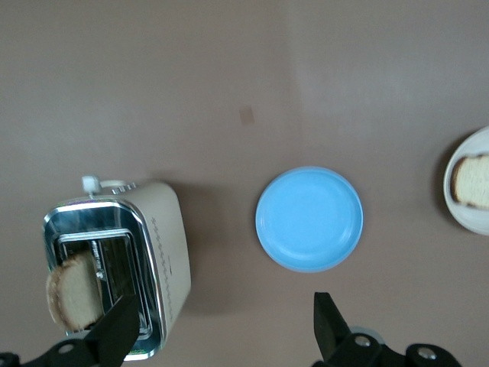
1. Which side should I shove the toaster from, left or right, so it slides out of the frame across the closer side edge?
right
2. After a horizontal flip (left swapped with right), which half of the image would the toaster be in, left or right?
right
